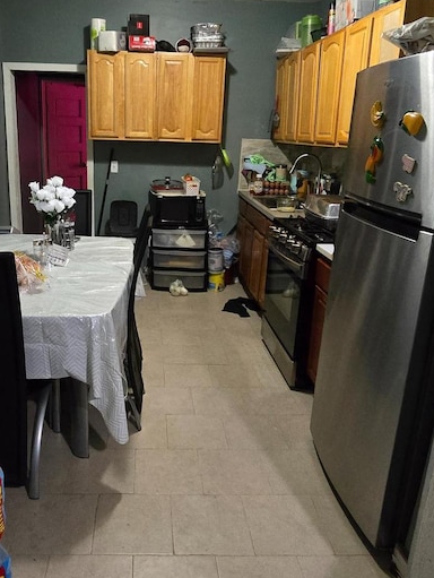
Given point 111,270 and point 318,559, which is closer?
point 318,559

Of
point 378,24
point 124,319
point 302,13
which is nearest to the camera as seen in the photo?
point 124,319

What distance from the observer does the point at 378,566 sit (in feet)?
5.72

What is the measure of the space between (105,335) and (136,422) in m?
0.78

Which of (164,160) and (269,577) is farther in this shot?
(164,160)

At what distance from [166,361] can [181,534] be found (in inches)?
51.1

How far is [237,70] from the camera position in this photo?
13.6ft

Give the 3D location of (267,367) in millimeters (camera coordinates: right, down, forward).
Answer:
(309, 495, 2992)

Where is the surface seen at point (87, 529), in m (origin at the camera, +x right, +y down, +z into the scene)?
(-0.50, 0.91, 1.70)

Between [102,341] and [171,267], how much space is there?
251 cm

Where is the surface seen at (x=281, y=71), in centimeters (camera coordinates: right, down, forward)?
(57, -196, 400)

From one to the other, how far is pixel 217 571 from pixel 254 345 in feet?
5.80

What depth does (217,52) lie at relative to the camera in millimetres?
3780

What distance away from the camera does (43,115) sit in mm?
4914

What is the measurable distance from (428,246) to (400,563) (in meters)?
1.11

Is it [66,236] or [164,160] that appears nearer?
[66,236]

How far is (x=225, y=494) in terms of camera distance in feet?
6.41

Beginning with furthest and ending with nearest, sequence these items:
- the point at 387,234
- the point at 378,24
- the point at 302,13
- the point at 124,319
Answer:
1. the point at 302,13
2. the point at 378,24
3. the point at 124,319
4. the point at 387,234

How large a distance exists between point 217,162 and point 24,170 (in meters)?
2.09

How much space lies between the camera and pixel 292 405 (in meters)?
2.62

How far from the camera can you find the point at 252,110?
14.1 feet

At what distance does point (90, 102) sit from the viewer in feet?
12.1

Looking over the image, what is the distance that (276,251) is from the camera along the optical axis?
2.98m
